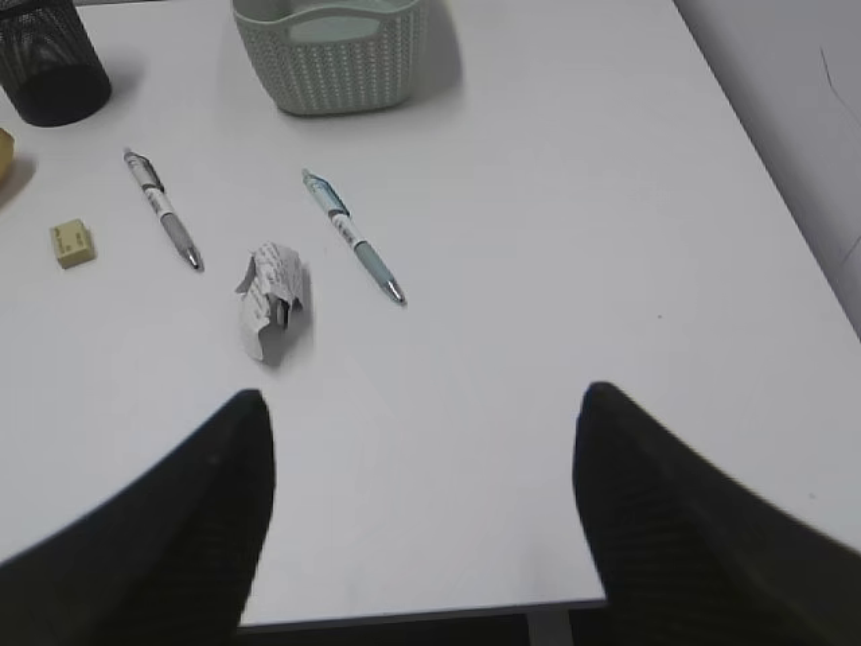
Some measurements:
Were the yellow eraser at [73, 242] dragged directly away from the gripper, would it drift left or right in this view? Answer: left
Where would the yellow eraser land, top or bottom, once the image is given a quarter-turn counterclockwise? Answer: bottom
